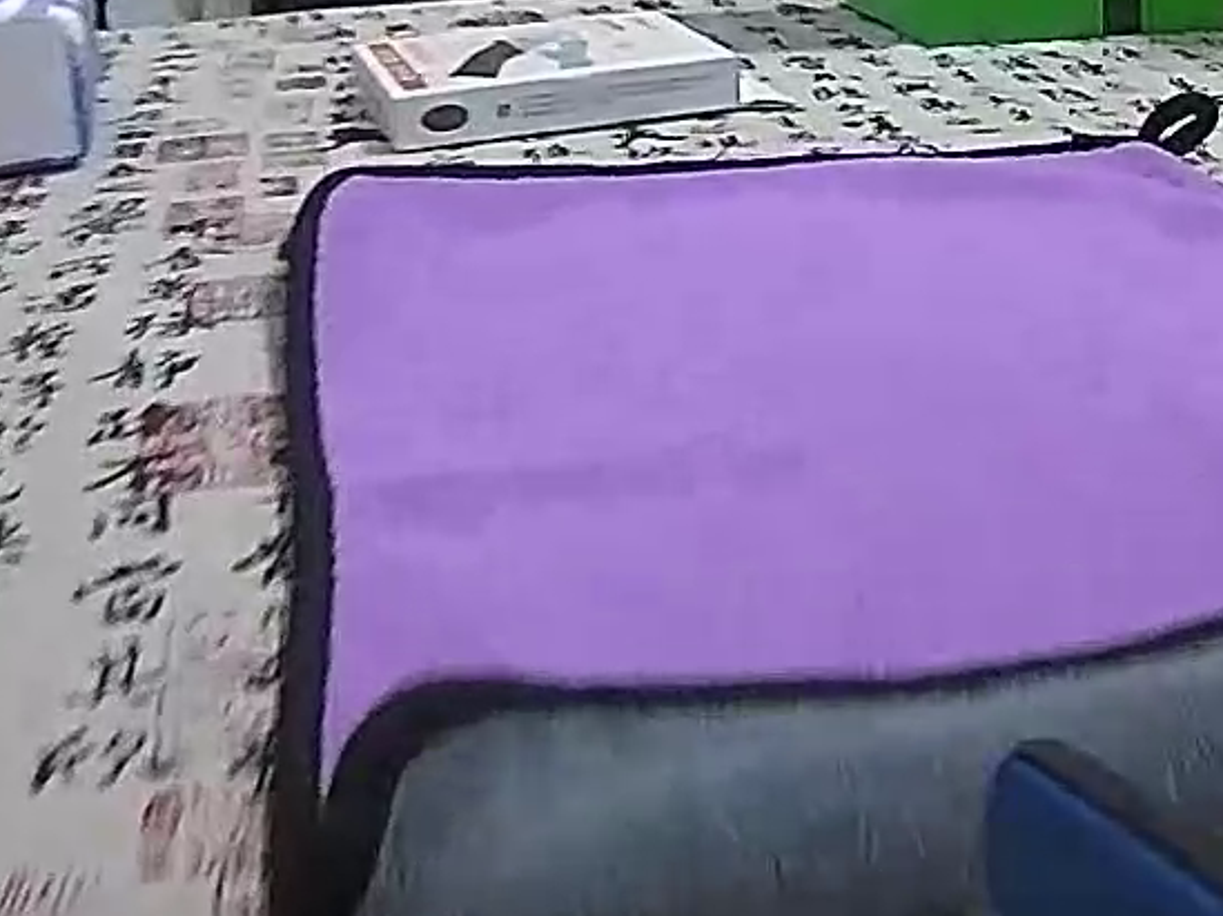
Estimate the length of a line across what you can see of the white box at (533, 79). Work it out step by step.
Actual size ≈ 14.1 cm
Endpoints: (362, 94), (739, 63)
Size in pixels = √((739 - 362)² + (94 - 63)²) = 378 px
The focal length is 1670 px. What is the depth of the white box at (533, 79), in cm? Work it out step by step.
Distance from the camera = focal length × actual size / size in pixels = 1670 × 14.1 / 378 = 62.3 cm
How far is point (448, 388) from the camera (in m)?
0.377
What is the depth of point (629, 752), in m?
0.230
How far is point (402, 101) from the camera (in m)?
0.593
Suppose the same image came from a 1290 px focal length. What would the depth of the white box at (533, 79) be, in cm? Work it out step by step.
Distance from the camera = focal length × actual size / size in pixels = 1290 × 14.1 / 378 = 48.1 cm
